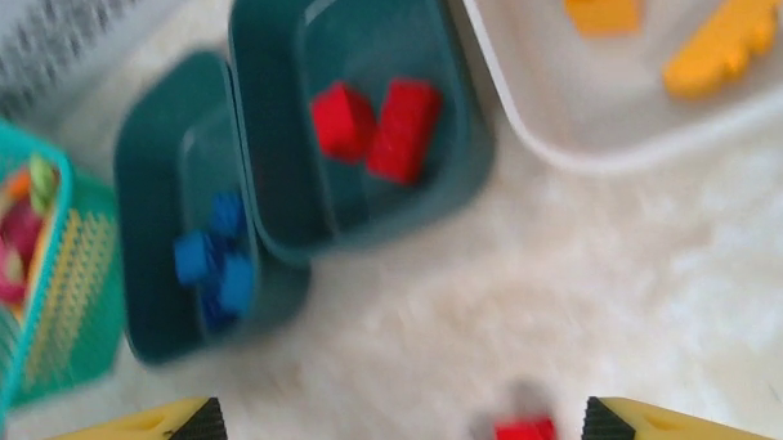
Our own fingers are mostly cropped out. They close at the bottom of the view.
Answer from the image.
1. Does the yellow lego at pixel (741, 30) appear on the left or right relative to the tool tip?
right
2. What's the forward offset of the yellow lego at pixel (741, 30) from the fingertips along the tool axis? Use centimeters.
17.3
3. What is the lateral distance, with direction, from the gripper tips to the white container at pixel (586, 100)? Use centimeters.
right by 10.6
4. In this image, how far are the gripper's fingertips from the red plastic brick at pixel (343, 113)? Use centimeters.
28.5
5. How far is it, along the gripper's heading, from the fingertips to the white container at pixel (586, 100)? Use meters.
0.224
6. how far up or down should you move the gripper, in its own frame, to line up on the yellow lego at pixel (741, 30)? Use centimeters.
up by 5.6
